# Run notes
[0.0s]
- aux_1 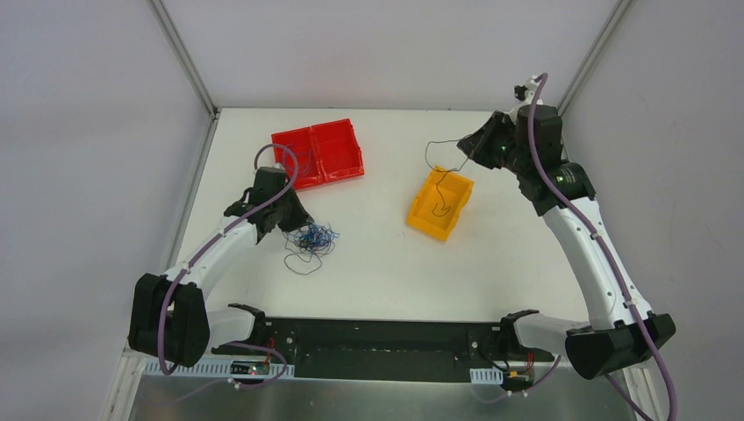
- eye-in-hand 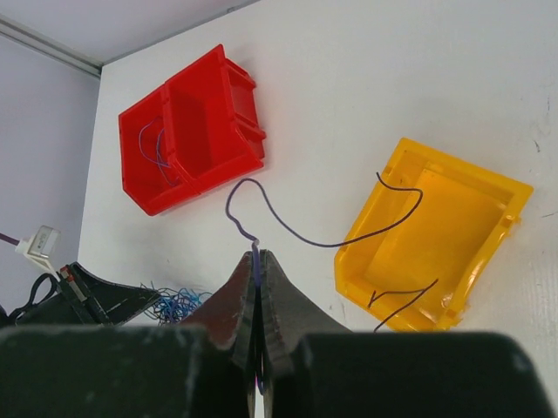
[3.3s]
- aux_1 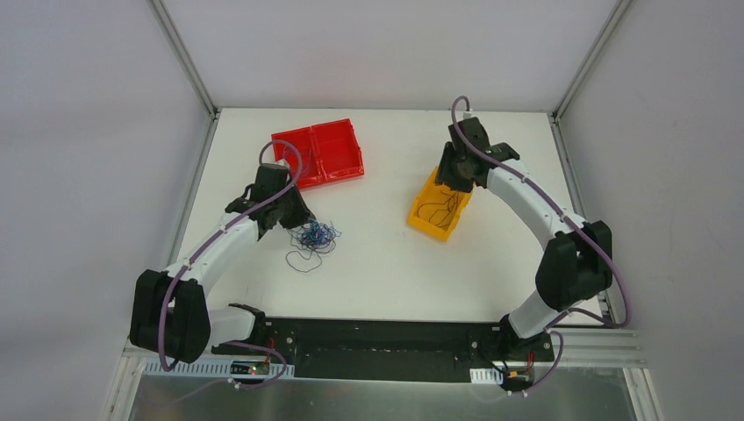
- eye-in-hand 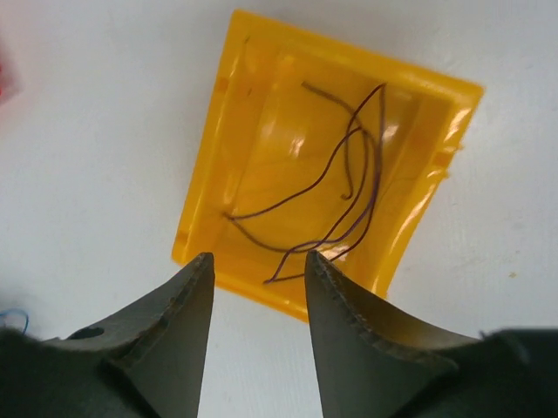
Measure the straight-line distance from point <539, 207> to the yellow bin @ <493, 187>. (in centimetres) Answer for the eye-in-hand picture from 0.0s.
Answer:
7.4 cm.
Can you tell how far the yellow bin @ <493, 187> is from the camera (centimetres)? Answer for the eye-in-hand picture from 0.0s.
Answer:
33.6 cm.
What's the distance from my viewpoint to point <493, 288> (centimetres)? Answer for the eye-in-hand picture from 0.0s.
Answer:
38.2 cm.
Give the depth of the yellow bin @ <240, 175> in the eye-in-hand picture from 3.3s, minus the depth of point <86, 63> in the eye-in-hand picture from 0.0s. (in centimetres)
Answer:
-58.4 cm.
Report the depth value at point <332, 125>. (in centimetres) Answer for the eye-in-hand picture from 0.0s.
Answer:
50.5 cm.
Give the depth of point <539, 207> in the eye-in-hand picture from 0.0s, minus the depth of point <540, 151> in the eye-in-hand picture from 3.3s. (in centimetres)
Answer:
13.1 cm.
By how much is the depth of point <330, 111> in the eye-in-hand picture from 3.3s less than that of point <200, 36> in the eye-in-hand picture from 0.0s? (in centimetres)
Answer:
42.1 cm.
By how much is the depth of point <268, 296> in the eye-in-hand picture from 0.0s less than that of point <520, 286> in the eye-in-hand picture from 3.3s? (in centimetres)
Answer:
17.6 cm.
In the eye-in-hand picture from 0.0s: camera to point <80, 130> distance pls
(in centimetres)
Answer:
84.6 cm.
